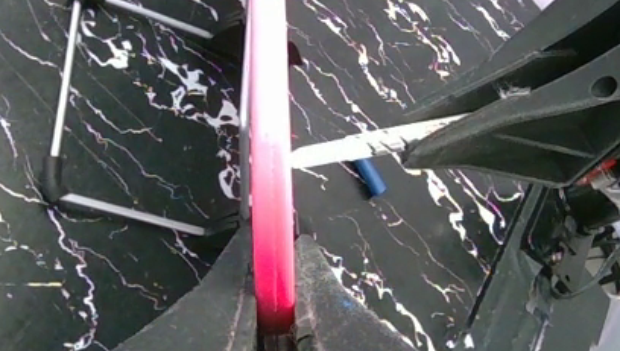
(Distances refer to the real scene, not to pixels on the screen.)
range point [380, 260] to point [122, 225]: 7.7 inches
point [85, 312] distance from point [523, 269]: 15.2 inches
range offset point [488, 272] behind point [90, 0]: 5.1 inches
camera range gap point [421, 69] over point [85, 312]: 10.5 inches
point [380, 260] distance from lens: 19.2 inches
